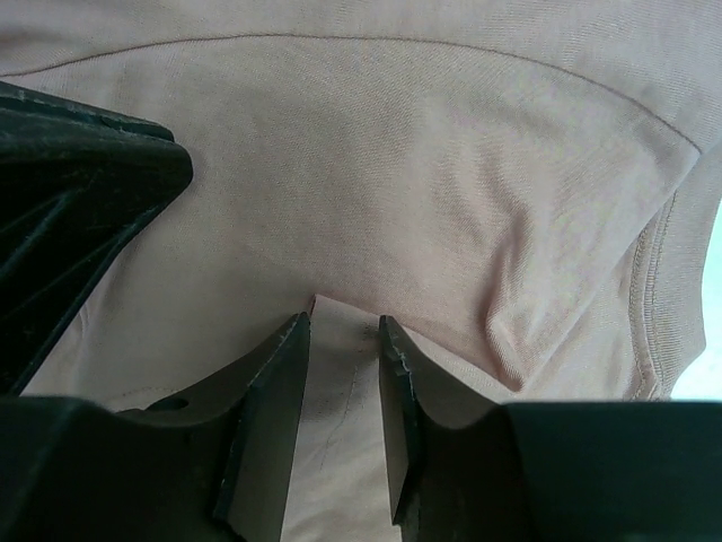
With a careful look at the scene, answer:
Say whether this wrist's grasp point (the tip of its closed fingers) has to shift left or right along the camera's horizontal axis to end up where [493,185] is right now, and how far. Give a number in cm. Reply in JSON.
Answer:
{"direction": "right", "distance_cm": 5.1}

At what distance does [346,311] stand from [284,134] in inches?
2.49

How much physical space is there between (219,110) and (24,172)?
0.228 feet

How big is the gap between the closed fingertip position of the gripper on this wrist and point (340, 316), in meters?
0.010

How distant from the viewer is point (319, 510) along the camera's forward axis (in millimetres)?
188

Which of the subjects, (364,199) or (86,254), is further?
(364,199)

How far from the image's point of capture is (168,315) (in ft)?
0.501

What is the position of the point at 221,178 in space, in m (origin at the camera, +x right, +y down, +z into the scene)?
(-0.045, -0.032, 0.142)

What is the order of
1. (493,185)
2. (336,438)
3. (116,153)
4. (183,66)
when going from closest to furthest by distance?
(116,153) → (183,66) → (493,185) → (336,438)

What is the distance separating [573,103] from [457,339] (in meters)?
0.091

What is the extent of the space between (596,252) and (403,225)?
0.233ft

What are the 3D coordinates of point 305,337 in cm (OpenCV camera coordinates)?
(-1.9, 2.0, 14.7)

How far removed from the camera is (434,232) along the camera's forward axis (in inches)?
6.13

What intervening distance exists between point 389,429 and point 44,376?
124 millimetres

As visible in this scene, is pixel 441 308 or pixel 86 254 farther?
pixel 441 308

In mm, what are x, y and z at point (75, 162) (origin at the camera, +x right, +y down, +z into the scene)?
(-55, -22, 84)

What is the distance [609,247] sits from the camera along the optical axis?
0.523 ft

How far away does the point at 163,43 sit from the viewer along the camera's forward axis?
0.127 metres

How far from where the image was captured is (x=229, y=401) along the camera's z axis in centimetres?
7.7

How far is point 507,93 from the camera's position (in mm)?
143

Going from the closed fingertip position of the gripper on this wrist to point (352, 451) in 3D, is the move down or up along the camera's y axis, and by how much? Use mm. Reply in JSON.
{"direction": "down", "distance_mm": 55}

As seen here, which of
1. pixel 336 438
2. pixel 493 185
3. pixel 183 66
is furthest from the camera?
pixel 336 438

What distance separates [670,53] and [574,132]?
0.114ft

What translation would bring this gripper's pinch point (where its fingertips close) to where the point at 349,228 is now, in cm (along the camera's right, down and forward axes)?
(0.2, -3.3, 0.3)

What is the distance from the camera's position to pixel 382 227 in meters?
0.154

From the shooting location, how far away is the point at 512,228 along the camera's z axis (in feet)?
0.505

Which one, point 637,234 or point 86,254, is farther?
point 637,234
